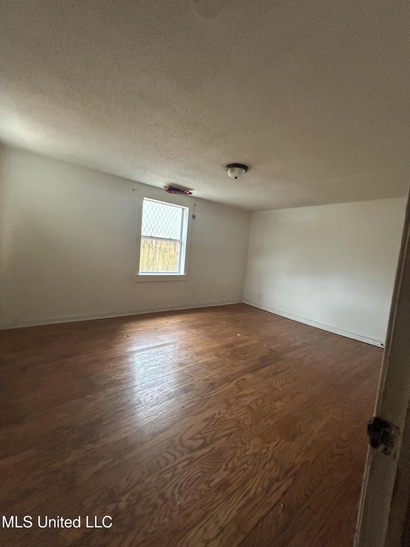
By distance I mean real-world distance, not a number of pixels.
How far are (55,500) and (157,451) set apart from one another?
52cm

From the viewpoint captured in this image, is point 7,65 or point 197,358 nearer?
point 7,65

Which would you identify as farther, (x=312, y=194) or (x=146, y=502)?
(x=312, y=194)

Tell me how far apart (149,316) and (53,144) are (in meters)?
2.81

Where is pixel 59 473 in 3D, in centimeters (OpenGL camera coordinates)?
(-78, -107, -114)

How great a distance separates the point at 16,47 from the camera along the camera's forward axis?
4.06 ft

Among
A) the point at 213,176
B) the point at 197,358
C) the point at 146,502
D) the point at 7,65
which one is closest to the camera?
the point at 146,502

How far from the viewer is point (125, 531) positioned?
37.2 inches

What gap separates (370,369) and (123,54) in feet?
12.2

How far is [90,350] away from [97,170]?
2605 mm

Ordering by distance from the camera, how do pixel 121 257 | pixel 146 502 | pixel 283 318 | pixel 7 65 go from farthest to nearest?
pixel 283 318 → pixel 121 257 → pixel 7 65 → pixel 146 502

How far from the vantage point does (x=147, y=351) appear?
259 cm

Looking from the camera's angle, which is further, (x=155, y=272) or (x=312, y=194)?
(x=155, y=272)

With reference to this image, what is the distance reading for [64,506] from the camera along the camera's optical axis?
1.01 m

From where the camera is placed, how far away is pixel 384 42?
1022 mm

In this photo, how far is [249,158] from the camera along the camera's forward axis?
2373 mm

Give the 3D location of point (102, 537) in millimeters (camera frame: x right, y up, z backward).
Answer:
(-442, -1135, -921)

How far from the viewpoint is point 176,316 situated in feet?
13.4

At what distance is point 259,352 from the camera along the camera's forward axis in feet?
9.16

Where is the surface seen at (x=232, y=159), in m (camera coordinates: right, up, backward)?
(0.31, 1.30, -2.46)

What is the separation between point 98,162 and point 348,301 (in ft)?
14.7

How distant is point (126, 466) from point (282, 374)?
1.68m

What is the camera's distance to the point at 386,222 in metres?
3.28
